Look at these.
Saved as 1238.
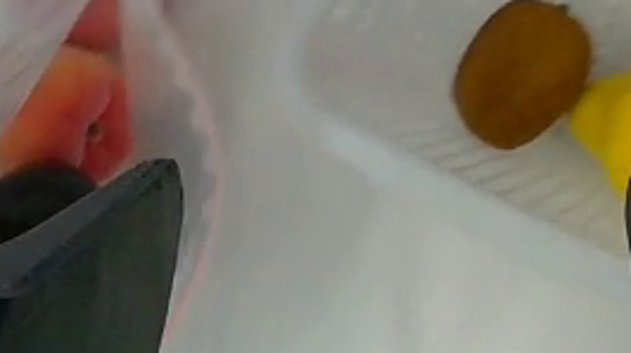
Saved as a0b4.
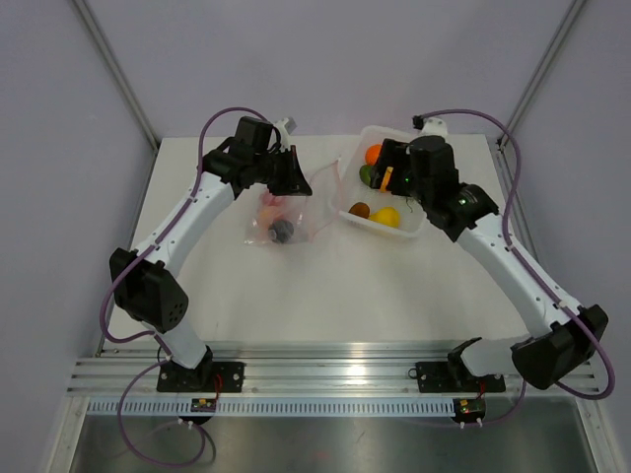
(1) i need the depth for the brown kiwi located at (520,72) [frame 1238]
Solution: 16 in
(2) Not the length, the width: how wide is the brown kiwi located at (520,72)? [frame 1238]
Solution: 3 in
